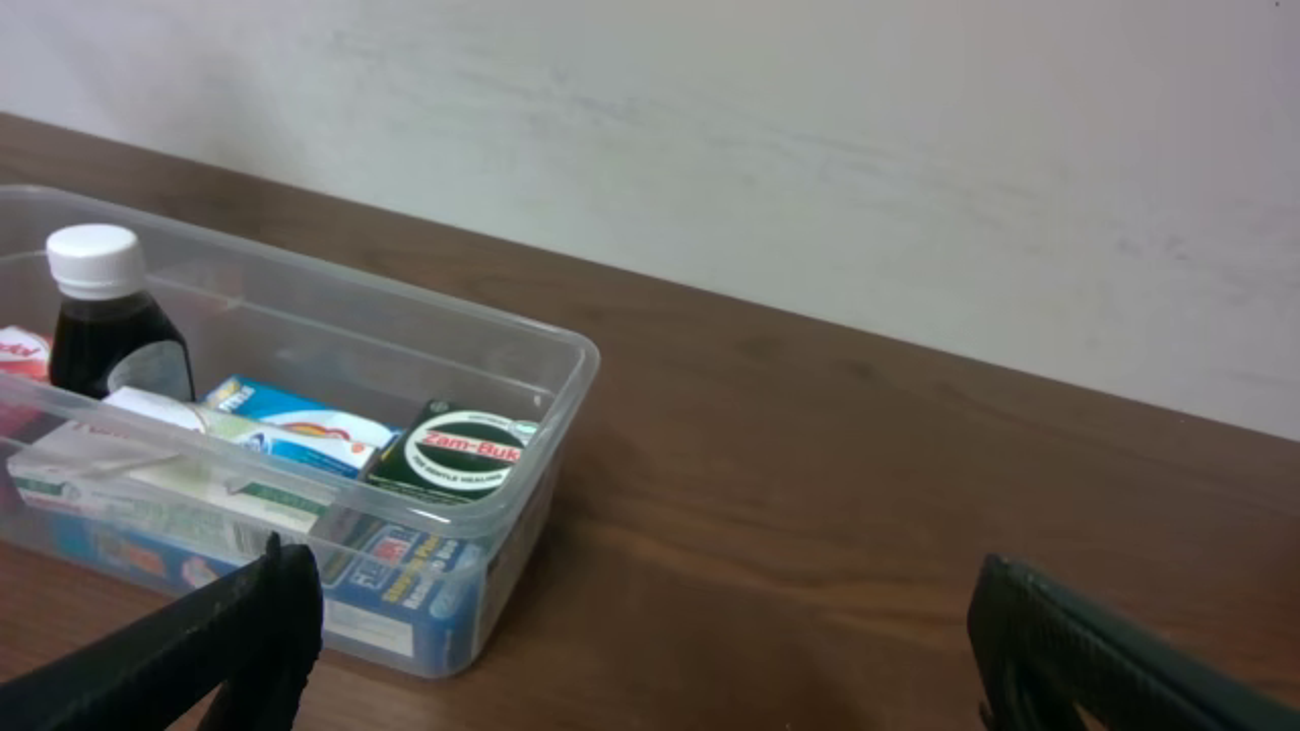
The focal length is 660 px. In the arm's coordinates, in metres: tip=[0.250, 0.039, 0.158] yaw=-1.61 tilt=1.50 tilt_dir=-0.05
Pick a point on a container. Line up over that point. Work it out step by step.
Container: at (376, 346)
Going straight down, the gripper lands: below the picture
Gap right in the picture: about -0.129 m
Gap up in the picture: about 0.235 m
Picture right, in the arm's axes = (cos(yaw), sin(yaw)) = (cos(-1.61), sin(-1.61)) = (-0.039, -0.999)
Picture up, in the arm's axes = (-sin(yaw), cos(yaw)) = (0.999, -0.039)
Move = gap right * picture right + gap up * picture up = -0.129 * (-0.039, -0.999) + 0.235 * (0.999, -0.039) = (0.240, 0.120) m
Goal = tip + move = (0.250, 0.039) + (0.240, 0.120) = (0.490, 0.159) m
Distance to move = sqrt(0.240^2 + 0.120^2) = 0.268 m
Lined up before moving (within 0.02 m)? 0.268 >= 0.02, so no
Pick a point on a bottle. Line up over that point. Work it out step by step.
Bottle: at (118, 348)
Going straight down, the gripper lands: below the picture
Gap right in the picture: about -0.227 m
Gap up in the picture: about 0.190 m
Picture right, in the arm's axes = (cos(yaw), sin(yaw)) = (cos(-1.61), sin(-1.61)) = (-0.039, -0.999)
Picture up, in the arm's axes = (-sin(yaw), cos(yaw)) = (0.999, -0.039)
Move = gap right * picture right + gap up * picture up = -0.227 * (-0.039, -0.999) + 0.190 * (0.999, -0.039) = (0.199, 0.219) m
Goal = tip + move = (0.250, 0.039) + (0.199, 0.219) = (0.449, 0.258) m
Distance to move = sqrt(0.199^2 + 0.219^2) = 0.296 m
Lined up before moving (within 0.02 m)? 0.296 >= 0.02, so no
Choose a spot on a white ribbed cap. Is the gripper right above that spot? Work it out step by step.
White ribbed cap: at (92, 252)
Going straight down, the gripper lands: below the picture
Gap right in the picture: about -0.226 m
Gap up in the picture: about 0.189 m
Picture right, in the arm's axes = (cos(yaw), sin(yaw)) = (cos(-1.61), sin(-1.61)) = (-0.039, -0.999)
Picture up, in the arm's axes = (-sin(yaw), cos(yaw)) = (0.999, -0.039)
Move = gap right * picture right + gap up * picture up = -0.226 * (-0.039, -0.999) + 0.189 * (0.999, -0.039) = (0.198, 0.218) m
Goal = tip + move = (0.250, 0.039) + (0.198, 0.218) = (0.448, 0.257) m
Distance to move = sqrt(0.198^2 + 0.218^2) = 0.294 m
Lined up (within 0.02 m)? 0.294 >= 0.02, so no
